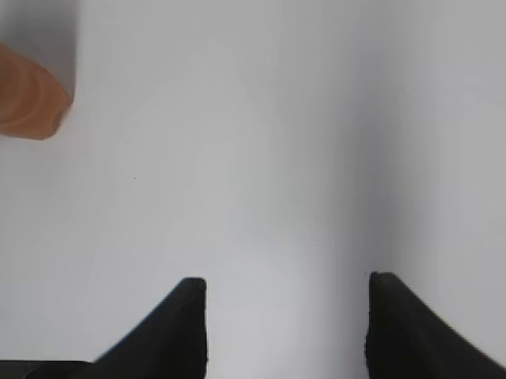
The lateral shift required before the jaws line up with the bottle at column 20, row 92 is 17.5 centimetres left.
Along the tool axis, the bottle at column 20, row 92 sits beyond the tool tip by 23.1 centimetres.
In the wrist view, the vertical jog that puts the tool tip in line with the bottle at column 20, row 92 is 1.5 centimetres up.
